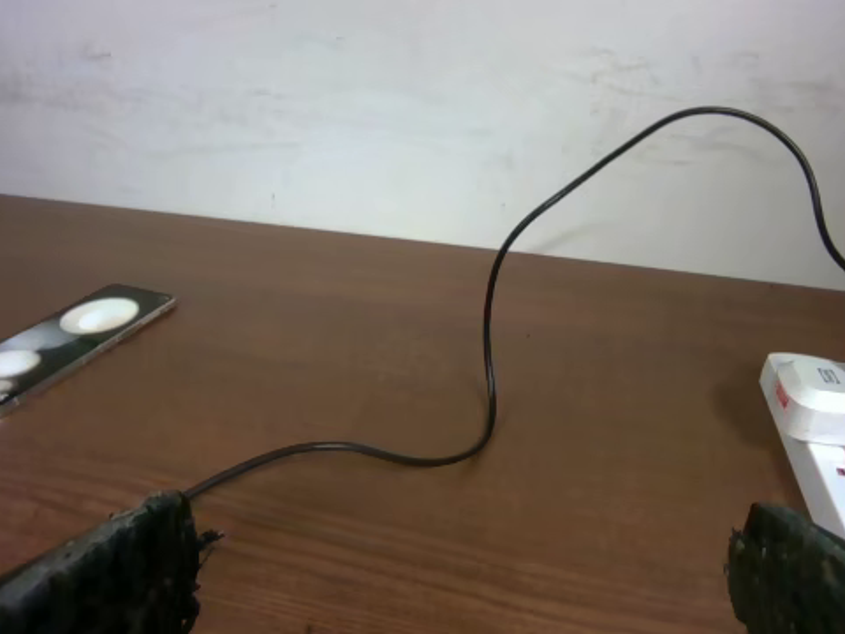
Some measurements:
the white adapter at column 838, row 391 sideways correction - 210 mm to the right
forward fingertip travel left to the white adapter at column 838, row 391 - 208 mm
